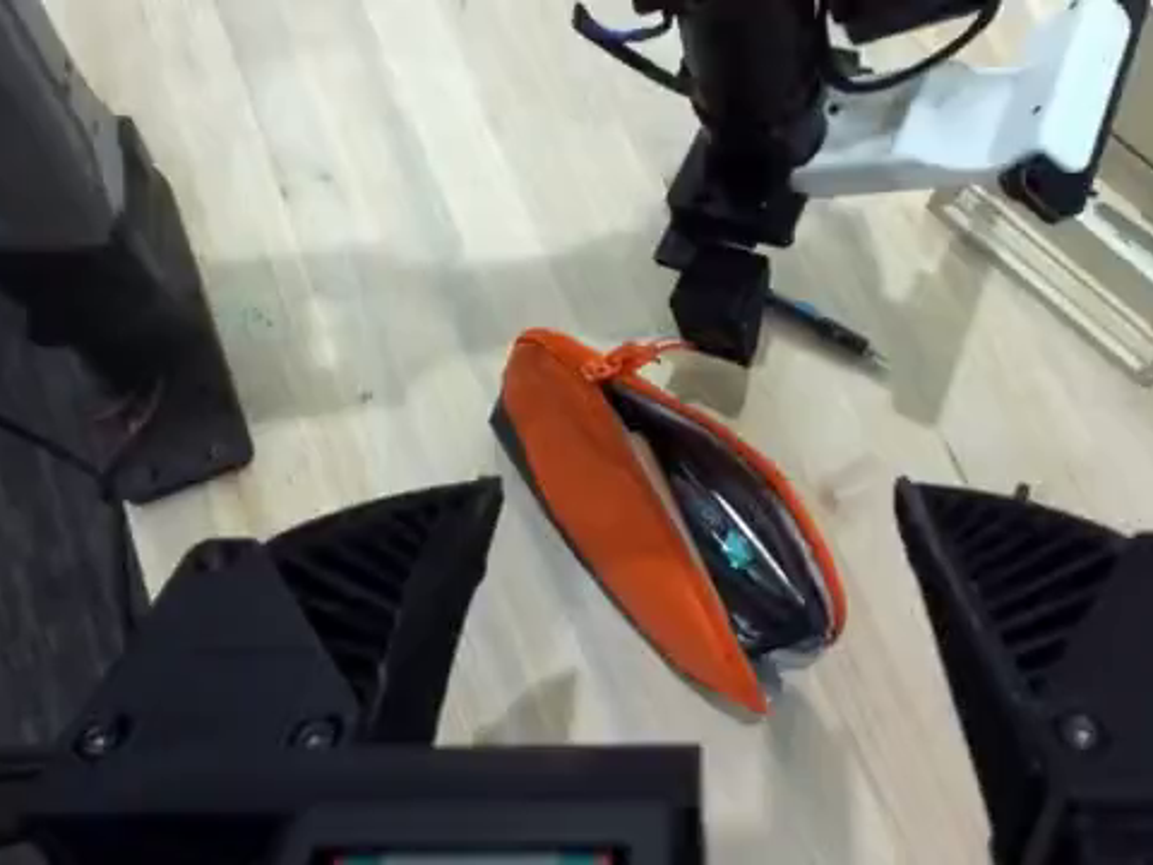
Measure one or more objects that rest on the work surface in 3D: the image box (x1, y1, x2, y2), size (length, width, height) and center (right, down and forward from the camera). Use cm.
- orange pencil case: [492, 329, 846, 714]; [21.6, 9.8, 9.5]; [4.5, 3.9, 46.4] cm

